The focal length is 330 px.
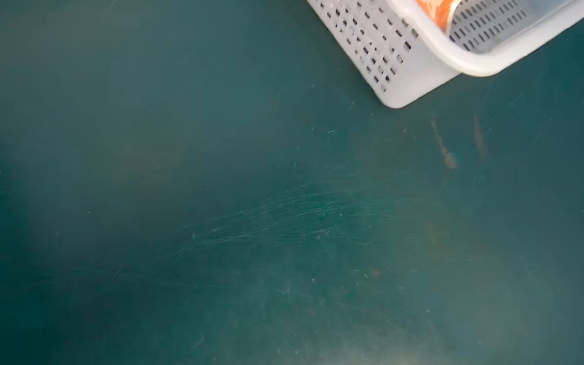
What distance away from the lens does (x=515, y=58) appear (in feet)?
0.774

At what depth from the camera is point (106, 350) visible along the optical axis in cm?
19.9

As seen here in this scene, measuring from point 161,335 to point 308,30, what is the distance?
27.8 centimetres

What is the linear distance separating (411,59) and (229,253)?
189 millimetres

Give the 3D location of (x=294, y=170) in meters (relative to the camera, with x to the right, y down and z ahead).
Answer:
(0.002, -0.008, 0.274)

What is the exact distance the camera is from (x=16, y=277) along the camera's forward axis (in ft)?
0.653

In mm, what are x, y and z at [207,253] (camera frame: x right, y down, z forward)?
(-62, 49, 234)

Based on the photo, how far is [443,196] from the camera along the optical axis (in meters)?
0.305

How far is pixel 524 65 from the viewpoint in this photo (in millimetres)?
394

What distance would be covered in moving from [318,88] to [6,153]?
0.807 feet

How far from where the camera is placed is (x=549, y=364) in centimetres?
27.7

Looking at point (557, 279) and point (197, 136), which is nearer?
point (197, 136)

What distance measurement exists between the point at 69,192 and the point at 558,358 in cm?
40.5

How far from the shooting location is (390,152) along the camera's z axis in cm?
30.6

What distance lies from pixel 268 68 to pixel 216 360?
0.226 meters

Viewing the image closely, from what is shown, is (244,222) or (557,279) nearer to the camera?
(244,222)

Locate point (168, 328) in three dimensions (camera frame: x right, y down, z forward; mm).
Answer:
(-82, 91, 212)

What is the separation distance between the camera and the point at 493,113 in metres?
0.357

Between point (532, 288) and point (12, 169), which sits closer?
point (12, 169)

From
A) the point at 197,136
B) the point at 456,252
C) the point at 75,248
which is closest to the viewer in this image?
the point at 75,248

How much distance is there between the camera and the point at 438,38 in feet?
0.706

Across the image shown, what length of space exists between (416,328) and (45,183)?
0.290 m

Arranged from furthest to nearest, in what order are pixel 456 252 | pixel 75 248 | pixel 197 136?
1. pixel 456 252
2. pixel 197 136
3. pixel 75 248
